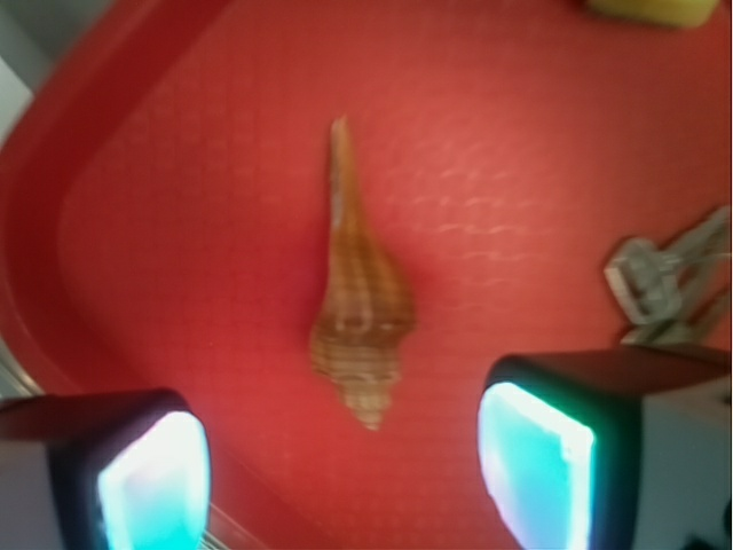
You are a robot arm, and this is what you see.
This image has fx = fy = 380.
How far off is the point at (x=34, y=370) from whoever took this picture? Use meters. 0.102m
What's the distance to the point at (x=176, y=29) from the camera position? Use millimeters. 97mm
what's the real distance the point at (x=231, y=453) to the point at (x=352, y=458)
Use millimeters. 40mm
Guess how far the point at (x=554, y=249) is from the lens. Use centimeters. 11.3cm
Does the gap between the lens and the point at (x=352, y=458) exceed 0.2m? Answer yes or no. no
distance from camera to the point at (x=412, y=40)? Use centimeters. 10.3cm
